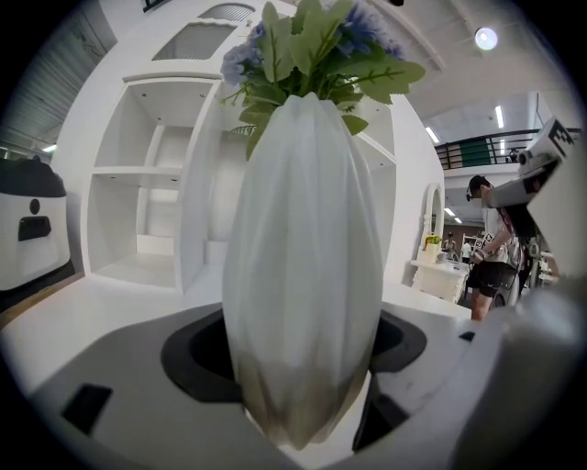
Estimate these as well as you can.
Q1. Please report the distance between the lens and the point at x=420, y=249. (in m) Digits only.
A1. 1.003

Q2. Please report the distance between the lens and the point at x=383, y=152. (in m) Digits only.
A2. 0.454

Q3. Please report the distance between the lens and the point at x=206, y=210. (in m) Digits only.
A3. 0.460

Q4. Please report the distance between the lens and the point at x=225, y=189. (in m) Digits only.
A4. 0.481

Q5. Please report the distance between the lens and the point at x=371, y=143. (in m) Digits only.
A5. 0.418

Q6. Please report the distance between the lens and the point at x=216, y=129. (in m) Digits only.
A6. 0.350

